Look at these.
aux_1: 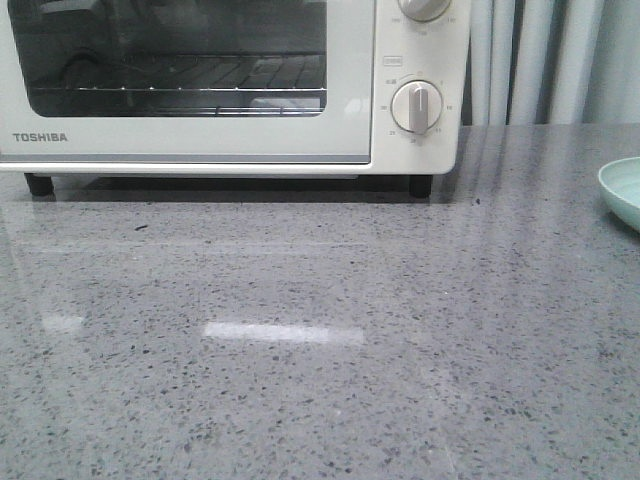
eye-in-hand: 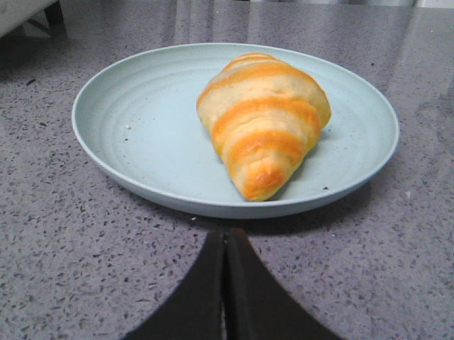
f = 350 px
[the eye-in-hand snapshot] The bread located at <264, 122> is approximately 7 cm in width.
